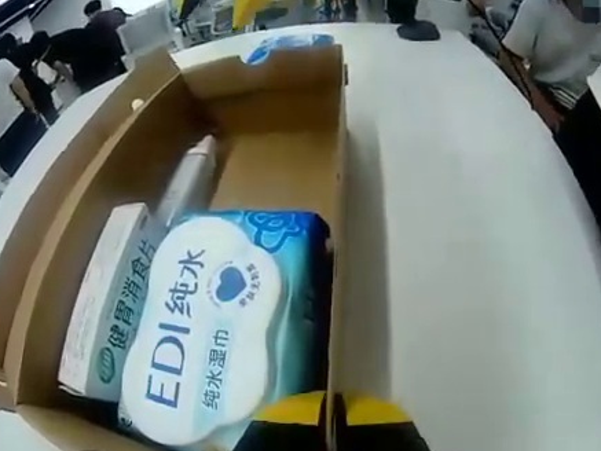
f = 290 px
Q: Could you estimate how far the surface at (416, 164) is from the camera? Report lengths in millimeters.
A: Around 242 millimeters
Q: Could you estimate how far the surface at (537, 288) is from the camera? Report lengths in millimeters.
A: Around 156 millimeters
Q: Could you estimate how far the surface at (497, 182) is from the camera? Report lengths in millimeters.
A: Around 220 millimeters
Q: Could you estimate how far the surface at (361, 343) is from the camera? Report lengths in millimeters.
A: Around 159 millimeters
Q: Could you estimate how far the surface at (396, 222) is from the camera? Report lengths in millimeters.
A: Around 207 millimeters
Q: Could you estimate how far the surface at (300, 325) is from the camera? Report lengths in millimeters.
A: Around 120 millimeters
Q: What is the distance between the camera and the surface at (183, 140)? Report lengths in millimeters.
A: Around 243 millimeters
